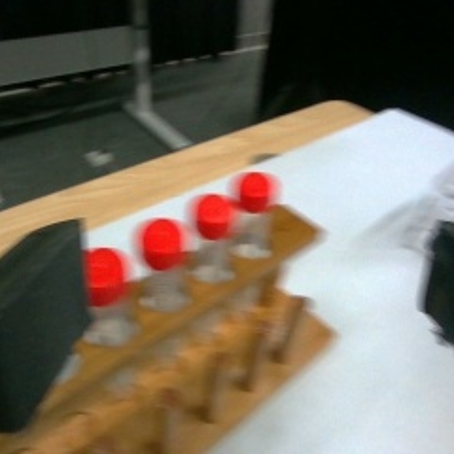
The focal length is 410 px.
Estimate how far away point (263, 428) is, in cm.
24.2
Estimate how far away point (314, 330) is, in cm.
27.9
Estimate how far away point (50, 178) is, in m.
1.47
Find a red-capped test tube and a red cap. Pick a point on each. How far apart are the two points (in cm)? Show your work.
Red-capped test tube: pixel (165, 297), depth ≈ 18.7 cm
Red cap: pixel (163, 231), depth ≈ 16.8 cm
Offset in the image plane ≈ 3.0 cm
Depth offset = 18.7 - 16.8 = 1.9 cm
Straight-line distance = √(offset in the image plane² + depth offset²) = √(3.0² + 1.9²) = 3.6 cm
